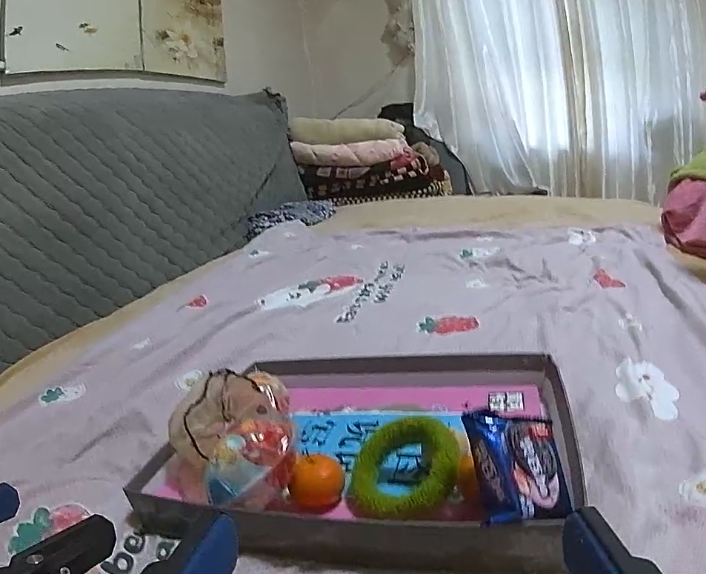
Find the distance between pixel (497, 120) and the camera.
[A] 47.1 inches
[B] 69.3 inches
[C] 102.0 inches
C
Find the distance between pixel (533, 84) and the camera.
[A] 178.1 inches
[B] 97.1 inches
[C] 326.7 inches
B
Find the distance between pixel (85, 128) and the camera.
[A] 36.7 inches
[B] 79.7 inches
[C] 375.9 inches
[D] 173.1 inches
A
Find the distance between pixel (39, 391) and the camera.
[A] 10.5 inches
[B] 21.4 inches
B
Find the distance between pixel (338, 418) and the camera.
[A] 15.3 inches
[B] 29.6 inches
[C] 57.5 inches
A
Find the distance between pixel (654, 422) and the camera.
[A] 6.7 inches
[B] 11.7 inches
B
